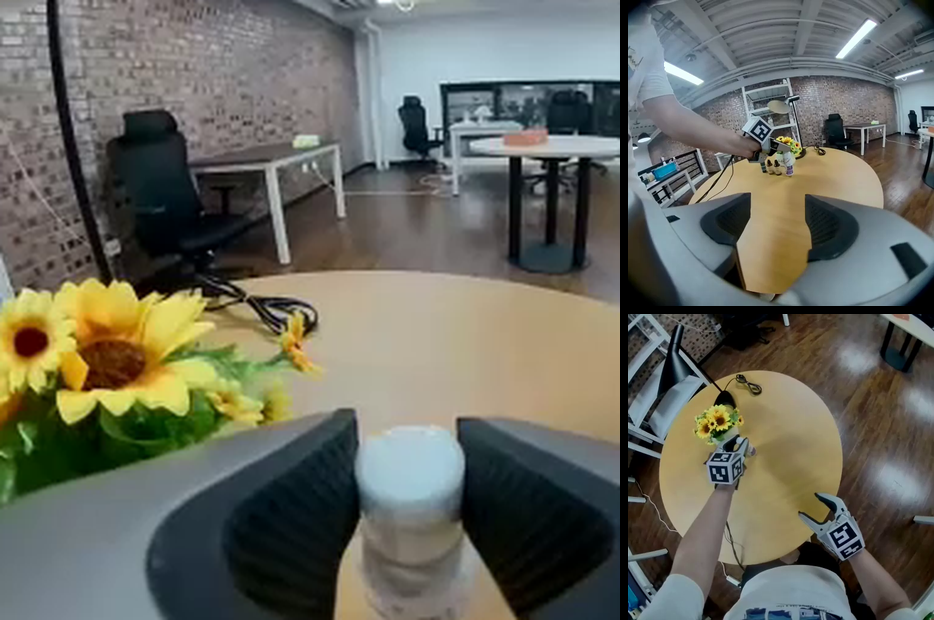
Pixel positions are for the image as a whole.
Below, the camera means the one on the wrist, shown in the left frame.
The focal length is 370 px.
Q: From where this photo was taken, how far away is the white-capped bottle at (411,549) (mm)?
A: Looks like 107 millimetres.
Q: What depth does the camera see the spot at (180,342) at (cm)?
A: Roughly 17.3 centimetres from the viewpoint.
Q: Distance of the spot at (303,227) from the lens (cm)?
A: Estimated at 341.5 centimetres.
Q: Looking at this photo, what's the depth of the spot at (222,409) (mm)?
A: Around 181 millimetres.
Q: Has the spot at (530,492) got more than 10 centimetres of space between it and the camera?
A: no
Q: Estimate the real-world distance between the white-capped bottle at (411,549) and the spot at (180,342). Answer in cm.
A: I get 12.3 centimetres.
